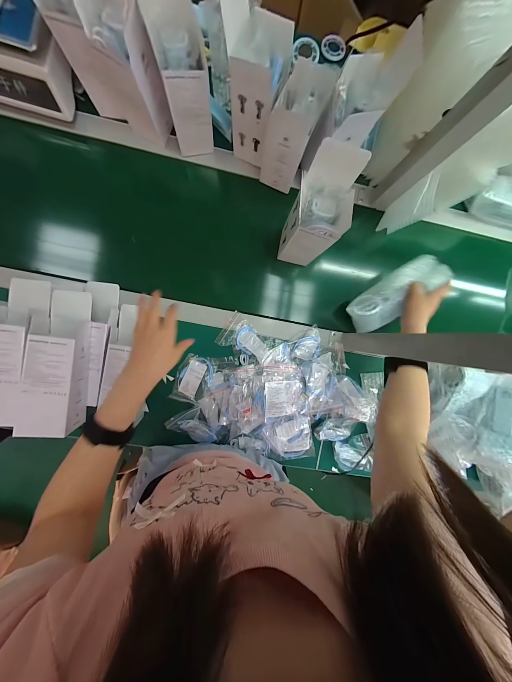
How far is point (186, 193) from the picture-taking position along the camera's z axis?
0.666 m

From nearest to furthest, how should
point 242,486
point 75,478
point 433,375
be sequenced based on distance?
point 242,486 → point 75,478 → point 433,375

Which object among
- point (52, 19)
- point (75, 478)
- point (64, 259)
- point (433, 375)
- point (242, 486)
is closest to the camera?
point (242, 486)

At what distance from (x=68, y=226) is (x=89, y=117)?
134.2cm

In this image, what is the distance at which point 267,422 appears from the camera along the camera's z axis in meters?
0.514

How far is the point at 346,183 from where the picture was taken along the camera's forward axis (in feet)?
1.160

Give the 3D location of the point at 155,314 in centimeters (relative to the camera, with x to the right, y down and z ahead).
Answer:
(-15.6, -4.1, 36.1)

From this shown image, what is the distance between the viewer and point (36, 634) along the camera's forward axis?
137 mm

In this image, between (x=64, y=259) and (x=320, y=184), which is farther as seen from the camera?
(x=64, y=259)

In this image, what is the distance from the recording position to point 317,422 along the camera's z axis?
54.3 cm

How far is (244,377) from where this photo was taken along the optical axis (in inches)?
20.18

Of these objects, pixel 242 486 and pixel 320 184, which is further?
pixel 320 184

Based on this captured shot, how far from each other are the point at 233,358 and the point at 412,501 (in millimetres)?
409

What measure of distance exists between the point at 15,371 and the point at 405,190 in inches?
30.94

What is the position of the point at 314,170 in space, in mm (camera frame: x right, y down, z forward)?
(86, -251, 342)

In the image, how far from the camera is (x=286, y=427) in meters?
0.521

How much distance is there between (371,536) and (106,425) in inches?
12.24

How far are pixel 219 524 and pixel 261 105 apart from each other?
22.38 inches

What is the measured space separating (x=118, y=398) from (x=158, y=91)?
539 mm

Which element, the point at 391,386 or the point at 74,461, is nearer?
the point at 74,461

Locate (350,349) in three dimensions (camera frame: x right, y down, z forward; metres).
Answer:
(0.248, 0.021, 0.611)

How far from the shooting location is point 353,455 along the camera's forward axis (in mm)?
538

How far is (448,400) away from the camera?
1.578 ft
